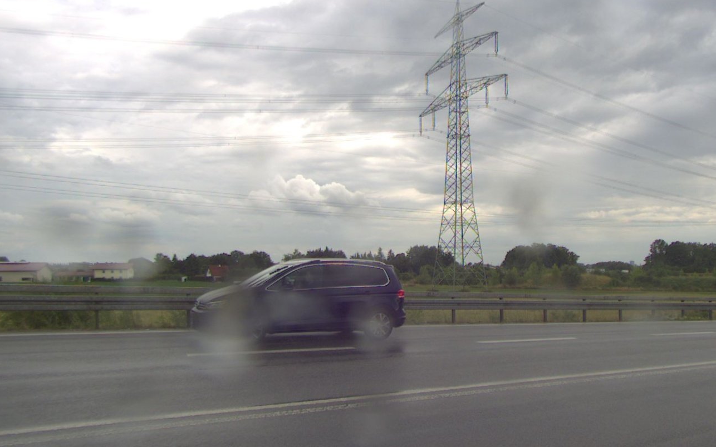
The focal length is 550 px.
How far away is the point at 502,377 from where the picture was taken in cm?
716

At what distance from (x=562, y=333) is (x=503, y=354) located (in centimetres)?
401

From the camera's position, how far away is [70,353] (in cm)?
821

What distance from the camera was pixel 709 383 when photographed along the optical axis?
693cm

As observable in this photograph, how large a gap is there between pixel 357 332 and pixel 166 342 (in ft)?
12.5

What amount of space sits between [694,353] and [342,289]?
670cm

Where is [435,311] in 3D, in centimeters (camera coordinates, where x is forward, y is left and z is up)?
(1218, -176, -191)

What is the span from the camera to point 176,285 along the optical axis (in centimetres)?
1334

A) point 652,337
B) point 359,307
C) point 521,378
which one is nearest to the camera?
point 521,378

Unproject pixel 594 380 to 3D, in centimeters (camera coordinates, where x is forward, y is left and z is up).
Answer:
(714, -321, -204)

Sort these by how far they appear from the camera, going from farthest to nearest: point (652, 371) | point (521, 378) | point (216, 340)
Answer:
1. point (216, 340)
2. point (652, 371)
3. point (521, 378)

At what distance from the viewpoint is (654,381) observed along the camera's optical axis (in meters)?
7.16

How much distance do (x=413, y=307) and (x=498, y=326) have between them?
10.1 ft

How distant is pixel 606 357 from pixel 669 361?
3.22 ft

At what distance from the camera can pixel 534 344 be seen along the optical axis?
34.3 ft

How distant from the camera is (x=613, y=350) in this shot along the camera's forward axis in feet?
32.7

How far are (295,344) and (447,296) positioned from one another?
785 cm

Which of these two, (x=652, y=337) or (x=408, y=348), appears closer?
(x=408, y=348)

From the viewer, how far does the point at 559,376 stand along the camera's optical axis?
23.6ft

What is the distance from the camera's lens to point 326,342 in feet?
33.9

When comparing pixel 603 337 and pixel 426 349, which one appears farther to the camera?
pixel 603 337

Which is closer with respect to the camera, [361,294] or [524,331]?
[361,294]

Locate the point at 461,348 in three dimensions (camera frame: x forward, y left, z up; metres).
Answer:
(9.61, -1.86, -2.15)
